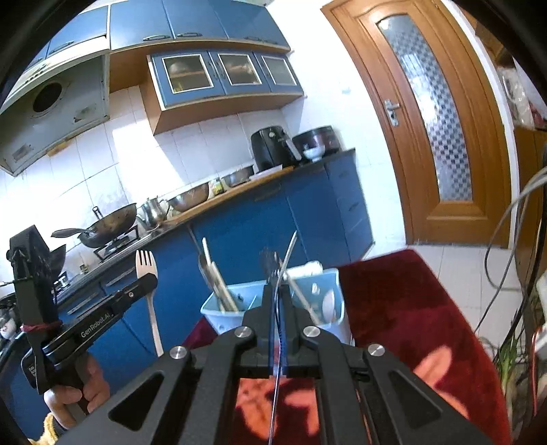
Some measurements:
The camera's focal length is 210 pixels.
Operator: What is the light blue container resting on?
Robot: It is resting on a dark red patterned cloth.
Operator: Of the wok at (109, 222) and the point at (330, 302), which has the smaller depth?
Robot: The point at (330, 302).
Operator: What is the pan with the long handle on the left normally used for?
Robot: It is normally used for frying or cooking food on a stove.
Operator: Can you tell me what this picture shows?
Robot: A wide-angle view of a kitchen with blue cabinets and a wooden door, where a light blue container of utensils sits on a dark red cloth in front of a black gripper, and a hand is visible at the lower left.
